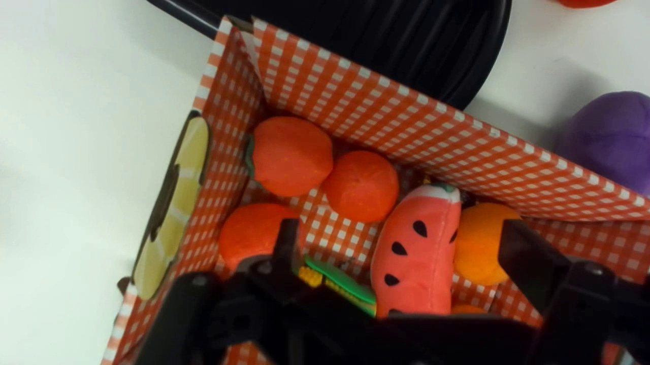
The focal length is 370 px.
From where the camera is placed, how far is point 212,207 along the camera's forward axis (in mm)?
217

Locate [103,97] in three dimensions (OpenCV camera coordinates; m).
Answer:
(-0.153, -0.060, 0.256)

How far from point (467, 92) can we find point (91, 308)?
12.06 inches

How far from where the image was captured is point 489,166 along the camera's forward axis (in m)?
0.225

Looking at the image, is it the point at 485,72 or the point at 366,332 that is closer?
the point at 366,332

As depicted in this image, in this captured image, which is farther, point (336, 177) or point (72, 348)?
point (72, 348)

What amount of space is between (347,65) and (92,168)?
196 mm

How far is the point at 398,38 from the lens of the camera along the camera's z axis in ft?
0.901

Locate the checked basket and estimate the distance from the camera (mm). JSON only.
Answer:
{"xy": [376, 114], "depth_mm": 210}

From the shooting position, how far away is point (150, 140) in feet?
0.861

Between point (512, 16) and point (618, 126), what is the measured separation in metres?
0.114

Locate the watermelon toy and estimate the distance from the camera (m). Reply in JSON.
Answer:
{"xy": [424, 264], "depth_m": 0.236}

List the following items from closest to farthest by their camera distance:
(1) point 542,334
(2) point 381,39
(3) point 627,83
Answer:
(1) point 542,334 → (2) point 381,39 → (3) point 627,83

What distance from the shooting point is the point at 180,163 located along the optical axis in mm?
161

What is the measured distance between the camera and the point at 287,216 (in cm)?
24.2

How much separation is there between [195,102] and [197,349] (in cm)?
12.1

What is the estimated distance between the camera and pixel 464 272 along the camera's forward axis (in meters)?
0.260

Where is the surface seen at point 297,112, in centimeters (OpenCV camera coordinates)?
(-1.9, -4.7, 24.3)

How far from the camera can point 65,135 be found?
254 millimetres
